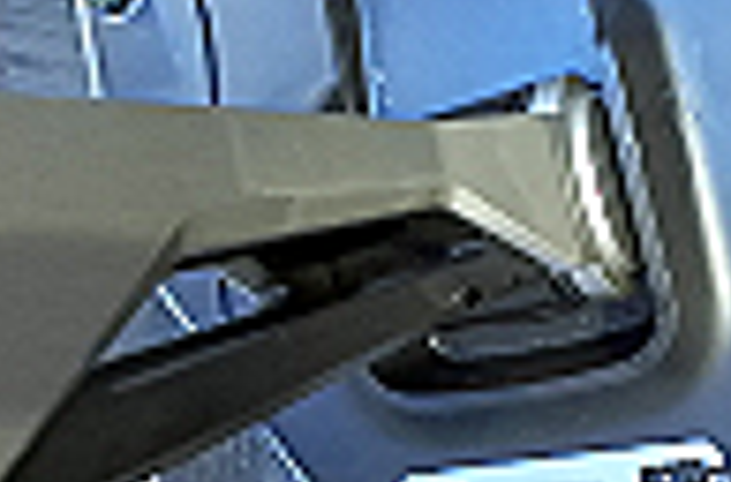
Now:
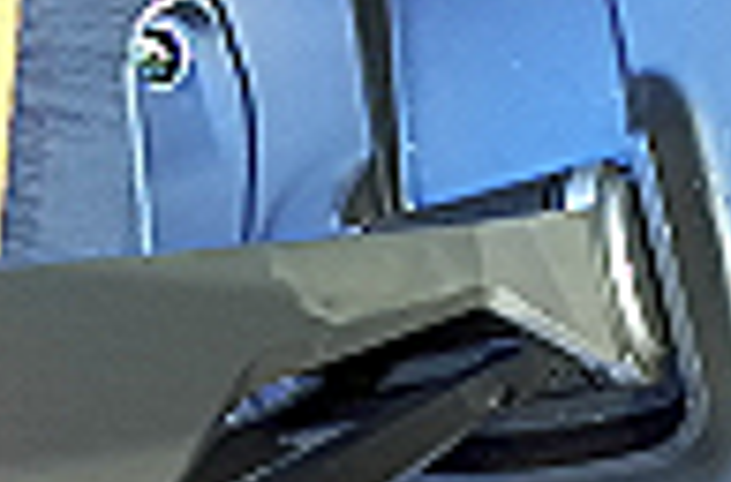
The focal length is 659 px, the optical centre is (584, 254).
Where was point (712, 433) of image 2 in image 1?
[681, 343]
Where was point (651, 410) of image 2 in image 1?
[622, 328]
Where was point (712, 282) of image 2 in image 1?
[681, 199]
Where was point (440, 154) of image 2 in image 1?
[407, 77]
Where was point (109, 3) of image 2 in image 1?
out of view
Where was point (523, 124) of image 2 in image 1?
[490, 46]
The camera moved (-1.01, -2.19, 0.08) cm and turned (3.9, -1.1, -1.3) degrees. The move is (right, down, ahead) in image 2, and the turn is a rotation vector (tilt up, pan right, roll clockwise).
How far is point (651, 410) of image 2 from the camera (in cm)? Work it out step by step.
Match in image 1: (622, 328)
Lens distortion: small
With the camera's turn undone = (622, 328) rotated by (-3.9, 1.1, 1.3) degrees = (633, 375)
Disparity in y = 375 − 410 = -35 px
Pixels from centre = 375 − 254 = 121 px
Depth = (focal length × move down − pixels from centre × move ahead) / disparity = (659 × (-2.19) − 121 × 0.08) / (-35) = (-1443.21 − 9.68) / (-35) = -1452.89 / (-35) = 41.5 cm
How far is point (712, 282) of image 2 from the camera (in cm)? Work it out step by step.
Match in image 1: (681, 199)
Lens distortion: small
With the camera's turn undone = (681, 199) rotated by (-3.9, 1.1, 1.3) degrees = (694, 246)
Disparity in y = 246 − 282 = -36 px
Pixels from centre = 246 − 254 = -8 px
Depth = (focal length × move down − pixels from centre × move ahead) / disparity = (659 × (-2.19) − (-8) × 0.08) / (-36) = (-1443.21 − (-0.64)) / (-36) = -1442.57 / (-36) = 40.1 cm
